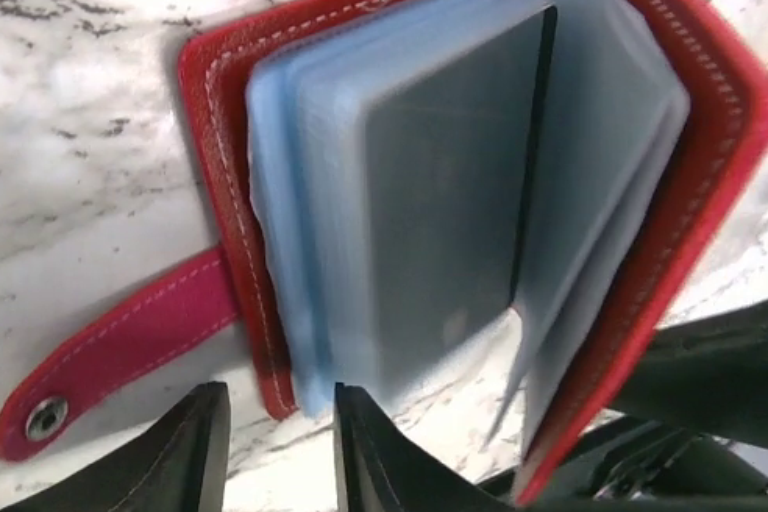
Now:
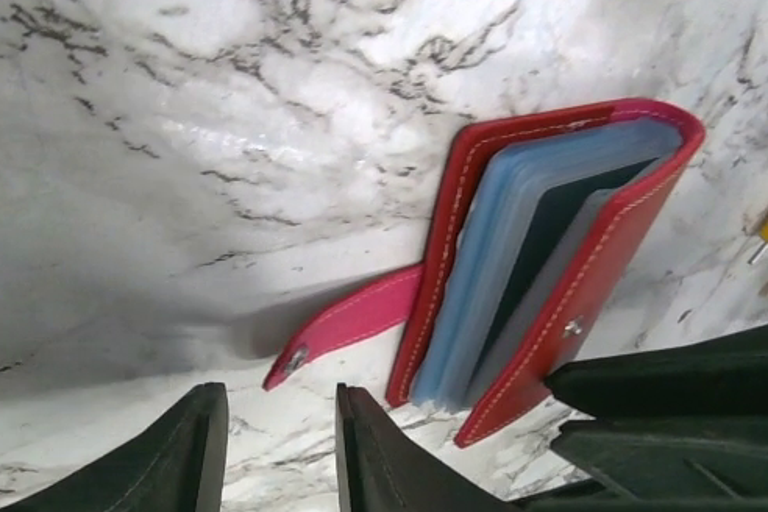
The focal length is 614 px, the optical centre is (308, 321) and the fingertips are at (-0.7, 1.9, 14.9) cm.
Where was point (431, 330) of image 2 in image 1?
[278, 324]
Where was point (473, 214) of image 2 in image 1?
[258, 165]
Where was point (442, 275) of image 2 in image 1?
[252, 255]
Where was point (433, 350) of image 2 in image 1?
[297, 346]
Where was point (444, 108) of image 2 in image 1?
[128, 19]
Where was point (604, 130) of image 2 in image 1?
out of view
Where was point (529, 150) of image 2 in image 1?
[313, 52]
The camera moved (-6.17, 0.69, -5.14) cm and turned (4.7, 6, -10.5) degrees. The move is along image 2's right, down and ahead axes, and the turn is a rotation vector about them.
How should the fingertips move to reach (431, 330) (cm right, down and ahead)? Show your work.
Match in image 1: (278, 324)
Lens distortion: small
With the camera's turn undone = (278, 324) rotated by (-4.7, -6, 10.5) degrees = (208, 363)
Disparity in x = 208 - 431 = -223 px
Pixels from centre = 208 - 308 = -100 px
Depth = (focal length * move right - pixels from centre * move ahead) / disparity = (614 * (-6.17) - (-100) * (-5.14)) / (-223) = (-3788.38 - 514) / (-223) = -4302.38 / (-223) = 19.3 cm
Right of the camera = (x - centre x) * depth / focal length = (431 - 308) * 19.3 / 614 = 3.9 cm
Down from the camera = (y - centre y) * depth / focal length = (330 - 321) * 19.3 / 614 = 0.3 cm
From the fingertips = (right, down, depth) - fingertips = (3.9, 0.3, 19.3) - (-0.7, 1.9, 14.9) = (4.6, -1.6, 4.4) cm
Would closing now pinch that exact spot? no
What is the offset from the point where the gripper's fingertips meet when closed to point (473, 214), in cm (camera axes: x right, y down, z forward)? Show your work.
Match in image 1: (258, 165)
Lens distortion: small
With the camera's turn undone = (258, 165) rotated by (-4.7, -6, 10.5) degrees = (219, 204)
Disparity in x = 219 - 473 = -254 px
Pixels from centre = 219 - 308 = -89 px
Depth = (focal length * move right - pixels from centre * move ahead) / disparity = (614 * (-6.17) - (-89) * (-5.14)) / (-254) = (-3788.38 - 457.46) / (-254) = -4245.84 / (-254) = 16.7 cm
Right of the camera = (x - centre x) * depth / focal length = (473 - 308) * 16.7 / 614 = 4.5 cm
Down from the camera = (y - centre y) * depth / focal length = (214 - 321) * 16.7 / 614 = -2.9 cm
From the fingertips = (right, down, depth) - fingertips = (4.5, -2.9, 16.7) - (-0.7, 1.9, 14.9) = (5.2, -4.8, 1.8) cm
Would closing now pinch that exact spot? no
